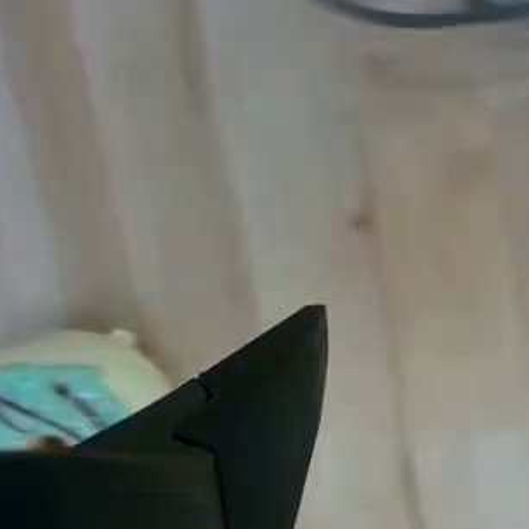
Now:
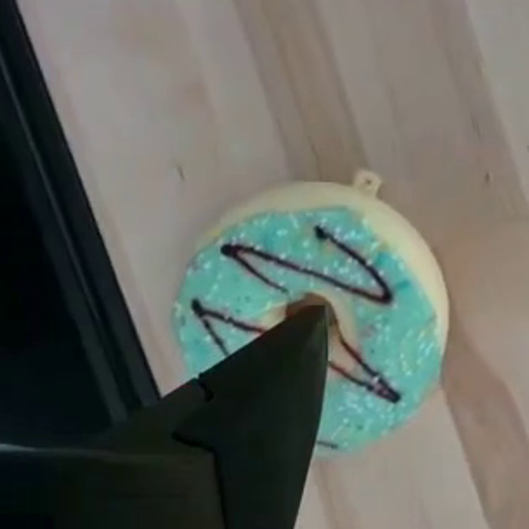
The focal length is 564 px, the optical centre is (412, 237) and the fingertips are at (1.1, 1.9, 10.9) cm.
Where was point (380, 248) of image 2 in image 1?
[113, 407]
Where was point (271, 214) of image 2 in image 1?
[24, 367]
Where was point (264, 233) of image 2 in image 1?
[12, 384]
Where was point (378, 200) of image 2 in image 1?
[130, 355]
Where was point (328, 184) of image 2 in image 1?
[88, 336]
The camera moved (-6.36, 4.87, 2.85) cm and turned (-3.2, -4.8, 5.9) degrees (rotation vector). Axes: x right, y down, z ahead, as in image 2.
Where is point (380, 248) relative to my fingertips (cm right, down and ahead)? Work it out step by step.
Same point in image 1: (113, 407)
Lens distortion: small
With the camera's turn undone = (113, 407) rotated by (3.2, 4.8, -5.9) degrees = (191, 393)
Disparity in x = 191 - 380 = -189 px
Pixels from centre = 191 - 412 = -221 px
Depth = (focal length * move right - pixels from centre * move ahead) / disparity = (564 * (-6.36) - (-221) * 2.85) / (-189) = (-3587.04 - (-629.85)) / (-189) = -2957.19 / (-189) = 15.6 cm
Right of the camera = (x - centre x) * depth / focal length = (380 - 412) * 15.6 / 564 = -0.9 cm
Down from the camera = (y - centre y) * depth / focal length = (248 - 237) * 15.6 / 564 = 0.3 cm
Offset = (right, down, depth) - fingertips = (-0.9, 0.3, 15.6) - (1.1, 1.9, 10.9) = (-2.0, -1.6, 4.7) cm
Between the fingers? no
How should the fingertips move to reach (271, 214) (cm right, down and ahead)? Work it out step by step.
Same point in image 1: (24, 367)
Lens distortion: small
With the camera's turn undone = (24, 367) rotated by (3.2, 4.8, -5.9) degrees = (107, 363)
Disparity in x = 107 - 271 = -164 px
Pixels from centre = 107 - 412 = -305 px
Depth = (focal length * move right - pixels from centre * move ahead) / disparity = (564 * (-6.36) - (-305) * 2.85) / (-164) = (-3587.04 - (-869.25)) / (-164) = -2717.79 / (-164) = 16.6 cm
Right of the camera = (x - centre x) * depth / focal length = (271 - 412) * 16.6 / 564 = -4.2 cm
Down from the camera = (y - centre y) * depth / focal length = (214 - 237) * 16.6 / 564 = -0.7 cm
Offset = (right, down, depth) - fingertips = (-4.2, -0.7, 16.6) - (1.1, 1.9, 10.9) = (-5.3, -2.6, 5.7) cm
Between the fingers? no
